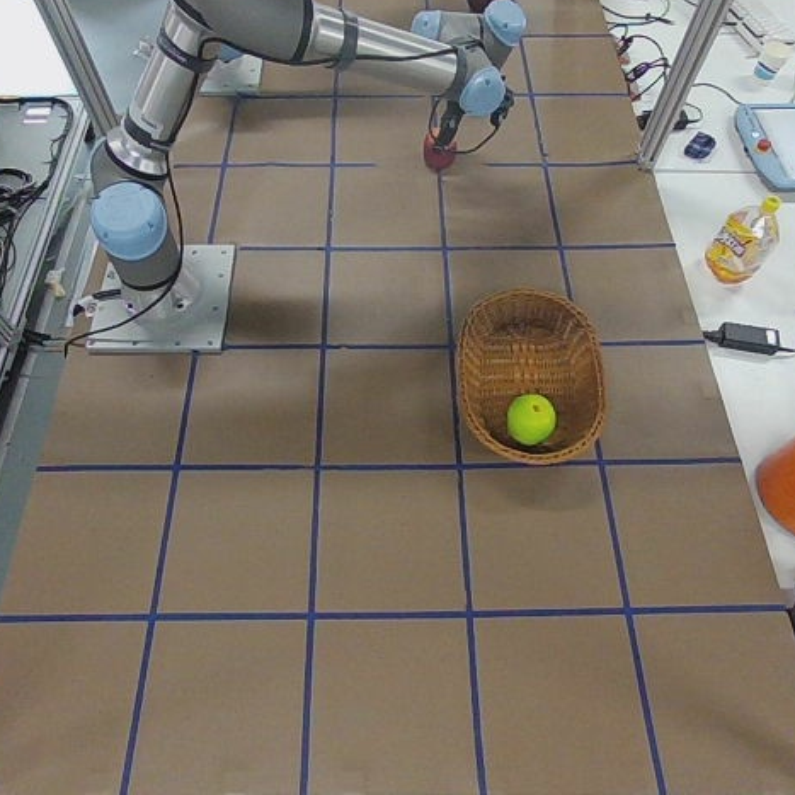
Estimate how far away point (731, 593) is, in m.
0.954
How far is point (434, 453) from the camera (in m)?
1.075
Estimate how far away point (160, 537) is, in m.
1.005
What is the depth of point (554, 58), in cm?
161.8
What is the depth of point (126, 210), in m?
1.030
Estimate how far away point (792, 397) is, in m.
1.209
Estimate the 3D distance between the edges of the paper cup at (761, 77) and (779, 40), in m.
0.106
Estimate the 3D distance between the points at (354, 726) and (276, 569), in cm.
24.8
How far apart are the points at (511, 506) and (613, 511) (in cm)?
16.5
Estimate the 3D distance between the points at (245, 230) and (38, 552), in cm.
71.7
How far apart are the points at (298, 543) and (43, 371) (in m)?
1.459
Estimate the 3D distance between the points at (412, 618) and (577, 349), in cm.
54.7
